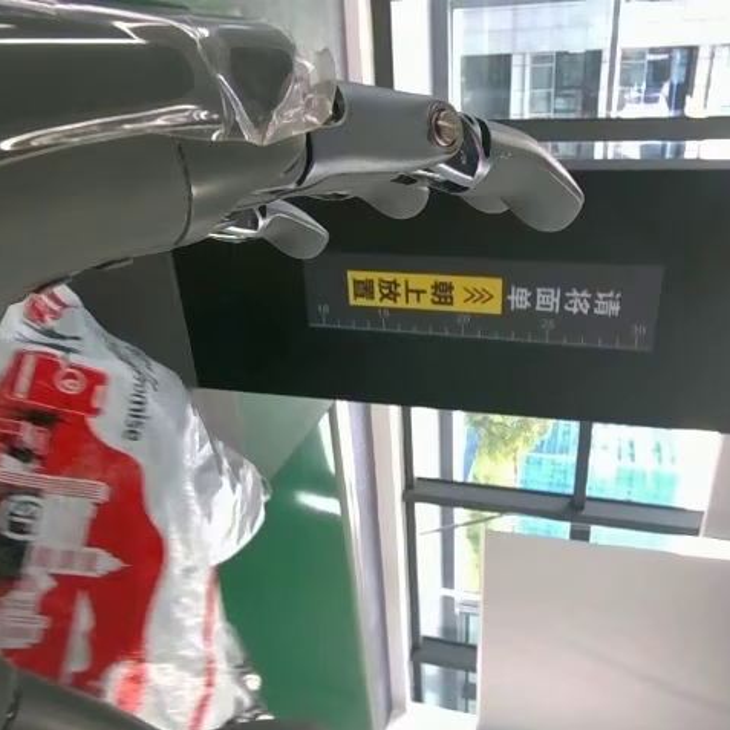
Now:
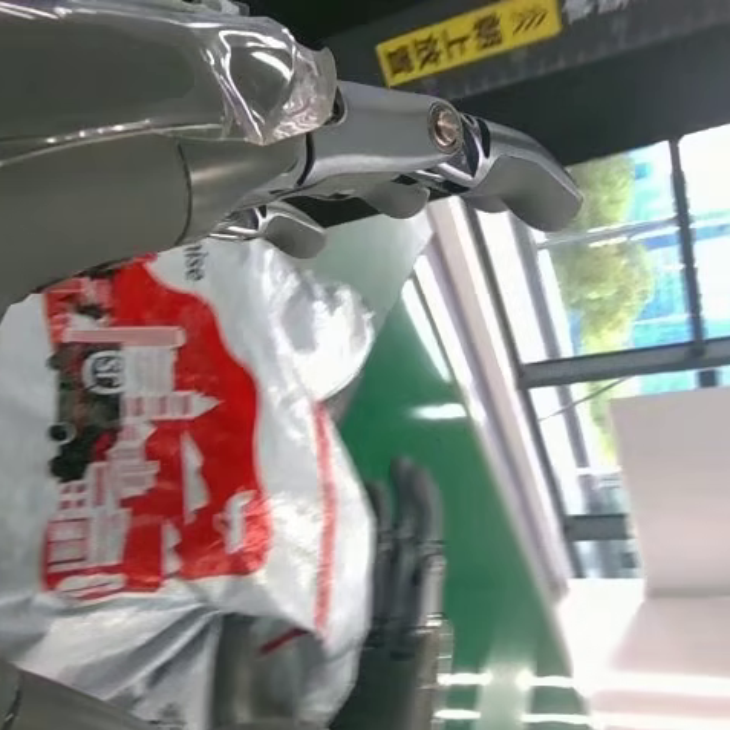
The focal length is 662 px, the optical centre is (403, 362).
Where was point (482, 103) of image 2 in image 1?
[424, 343]
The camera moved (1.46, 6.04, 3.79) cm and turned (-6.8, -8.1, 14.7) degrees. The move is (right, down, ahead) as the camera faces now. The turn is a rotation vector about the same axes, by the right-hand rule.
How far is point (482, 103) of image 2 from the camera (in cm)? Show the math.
Same point in image 1: (424, 343)
Lens distortion: small
Corrected for the turn = (424, 343) rotated by (6.8, 8.1, -14.7) degrees = (503, 247)
Parallax in y = 247 - 103 = 144 px
Pixels from centre = 247 - 362 = -115 px
Depth = (focal length · move down - pixels from centre · move ahead) / parallax = (662 · 6.04 - (-115) · 3.79) / 144 = (3998.48 - (-435.85)) / 144 = 4434.33 / 144 = 30.8 cm
